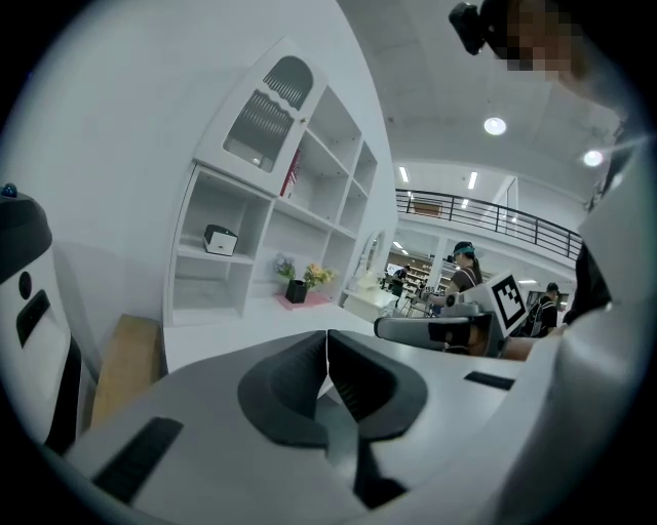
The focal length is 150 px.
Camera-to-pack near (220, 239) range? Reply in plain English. Along the camera's viewing axis, the pack near (220, 239) is 0.44 m out.
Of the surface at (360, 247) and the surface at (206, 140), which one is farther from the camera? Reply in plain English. From the camera's viewpoint, the farther of the surface at (206, 140) and the surface at (360, 247) is the surface at (360, 247).
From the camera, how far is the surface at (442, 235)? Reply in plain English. Relative to the camera, the surface at (442, 235) sits at a depth of 3.56 m.
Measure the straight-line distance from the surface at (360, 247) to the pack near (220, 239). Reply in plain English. Going straight from the surface at (360, 247) to the pack near (220, 239) covers 1.48 m.
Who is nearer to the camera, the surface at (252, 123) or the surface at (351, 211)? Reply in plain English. Checking the surface at (252, 123) against the surface at (351, 211), the one with less depth is the surface at (252, 123).
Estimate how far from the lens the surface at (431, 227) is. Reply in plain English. From where the picture was taken, the surface at (431, 227) is about 3.74 m away.
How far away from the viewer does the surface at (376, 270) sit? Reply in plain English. From the viewpoint of this photo, the surface at (376, 270) is 2.37 m away.
